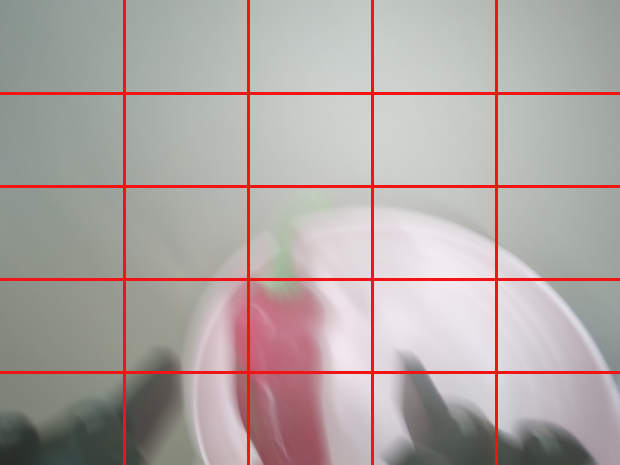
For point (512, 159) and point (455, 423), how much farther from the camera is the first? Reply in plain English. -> The camera's distance to point (512, 159) is greater than its distance to point (455, 423) by 6.9 centimetres.
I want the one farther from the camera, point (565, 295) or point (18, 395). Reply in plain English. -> Comparing point (18, 395) and point (565, 295), the more distant object is point (18, 395).
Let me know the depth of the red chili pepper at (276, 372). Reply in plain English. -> In camera coordinates, the red chili pepper at (276, 372) has a depth of 17.0 centimetres.
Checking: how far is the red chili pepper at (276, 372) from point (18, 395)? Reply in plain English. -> distance from the red chili pepper at (276, 372) to point (18, 395) is roughly 24.0 centimetres
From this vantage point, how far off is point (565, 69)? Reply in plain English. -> The depth of point (565, 69) is 16.4 centimetres.
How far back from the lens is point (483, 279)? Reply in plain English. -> Looking through the camera, point (483, 279) is about 17.1 centimetres away.
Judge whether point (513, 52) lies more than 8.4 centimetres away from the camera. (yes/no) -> Yes.
